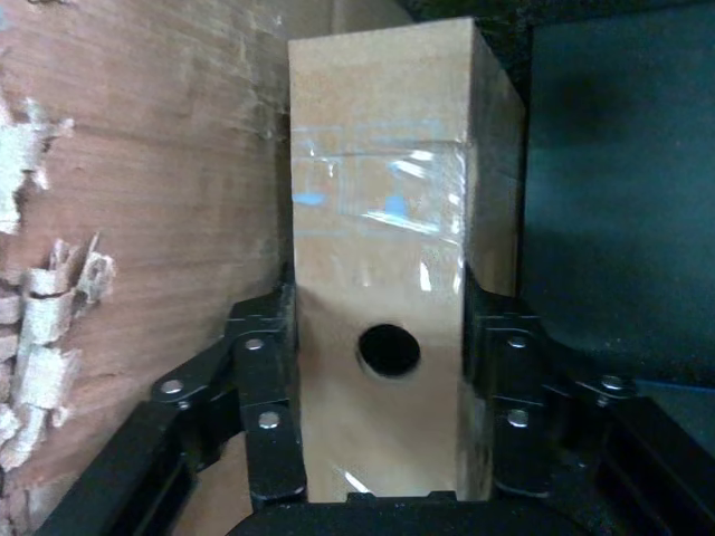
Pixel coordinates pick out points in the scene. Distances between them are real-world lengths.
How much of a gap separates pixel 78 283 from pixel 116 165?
2.9cm

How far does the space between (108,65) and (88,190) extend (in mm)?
29

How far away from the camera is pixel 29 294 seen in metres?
0.10

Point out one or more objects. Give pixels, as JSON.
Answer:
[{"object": "cardboard box", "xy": [387, 168]}, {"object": "black foam block", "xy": [671, 190]}]

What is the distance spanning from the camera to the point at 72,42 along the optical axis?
99 mm

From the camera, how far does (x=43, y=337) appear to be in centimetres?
9.7

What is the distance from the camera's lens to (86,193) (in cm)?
10.6

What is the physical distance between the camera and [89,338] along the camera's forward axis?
109 mm

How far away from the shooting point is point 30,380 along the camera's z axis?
9.7 centimetres

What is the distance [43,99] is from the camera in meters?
0.10

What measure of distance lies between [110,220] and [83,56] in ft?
0.12

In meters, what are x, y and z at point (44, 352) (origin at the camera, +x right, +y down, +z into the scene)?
(-0.065, 0.018, 0.099)

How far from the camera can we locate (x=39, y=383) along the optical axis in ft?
0.32

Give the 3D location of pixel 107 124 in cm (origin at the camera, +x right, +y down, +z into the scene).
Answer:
(-5.7, -3.3, 10.9)

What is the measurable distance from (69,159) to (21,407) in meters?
0.05
